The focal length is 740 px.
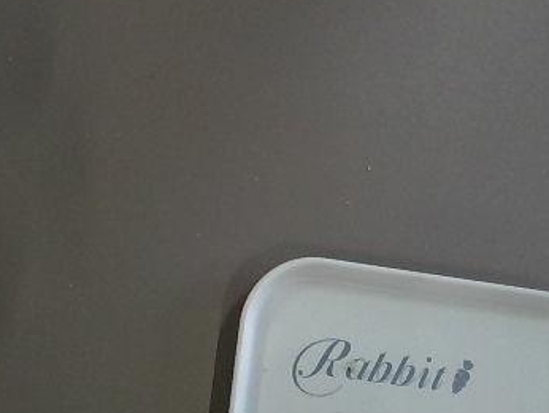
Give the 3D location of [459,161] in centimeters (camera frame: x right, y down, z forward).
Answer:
(9.1, -2.2, 37.9)

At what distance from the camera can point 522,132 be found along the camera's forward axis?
390 mm

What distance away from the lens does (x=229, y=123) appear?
14.06 inches

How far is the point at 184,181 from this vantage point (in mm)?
348

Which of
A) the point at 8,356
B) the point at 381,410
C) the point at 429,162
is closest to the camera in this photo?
the point at 8,356

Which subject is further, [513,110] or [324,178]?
[513,110]

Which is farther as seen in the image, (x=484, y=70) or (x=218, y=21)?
(x=484, y=70)

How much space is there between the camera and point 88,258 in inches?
13.05

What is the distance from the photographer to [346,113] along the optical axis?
14.60 inches

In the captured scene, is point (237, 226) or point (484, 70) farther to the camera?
point (484, 70)

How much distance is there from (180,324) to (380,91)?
0.152 m

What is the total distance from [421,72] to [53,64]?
181 mm

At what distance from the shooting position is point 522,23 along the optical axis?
400 millimetres

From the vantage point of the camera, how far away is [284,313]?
346mm

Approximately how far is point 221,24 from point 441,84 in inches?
4.50

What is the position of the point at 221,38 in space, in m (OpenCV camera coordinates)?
(-0.026, -0.081, 0.364)

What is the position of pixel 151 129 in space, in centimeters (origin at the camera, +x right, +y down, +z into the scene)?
(-5.8, -3.6, 34.8)

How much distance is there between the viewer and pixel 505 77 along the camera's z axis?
39.3 centimetres

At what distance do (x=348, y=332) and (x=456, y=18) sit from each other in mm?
170

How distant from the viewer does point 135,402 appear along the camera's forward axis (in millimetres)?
325

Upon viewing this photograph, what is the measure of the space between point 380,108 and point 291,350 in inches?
5.00

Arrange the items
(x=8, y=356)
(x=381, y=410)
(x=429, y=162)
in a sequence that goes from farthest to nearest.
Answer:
(x=429, y=162)
(x=381, y=410)
(x=8, y=356)
